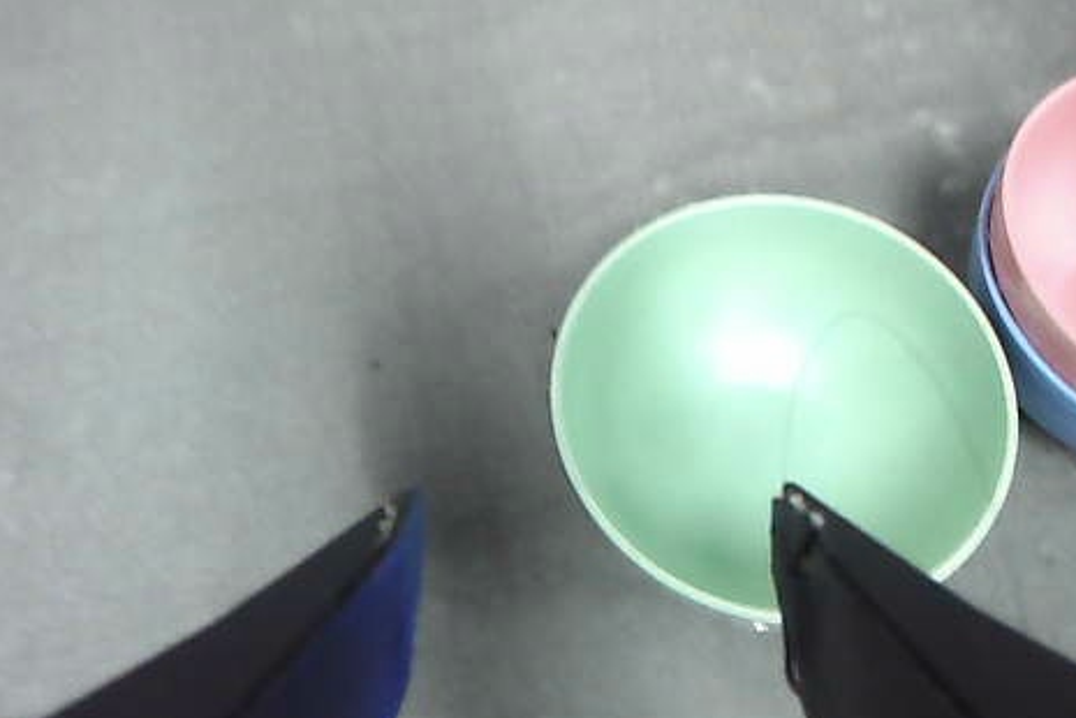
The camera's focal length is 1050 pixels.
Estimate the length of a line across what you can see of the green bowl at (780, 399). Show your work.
Actual size ≈ 14.5 cm
Opposite edges: (561, 465), (997, 340)
Size in pixels = √((997 - 561)² + (465 - 340)²) = 454 px
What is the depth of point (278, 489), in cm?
40.4
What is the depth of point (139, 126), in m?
0.483
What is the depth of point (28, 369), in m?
0.427
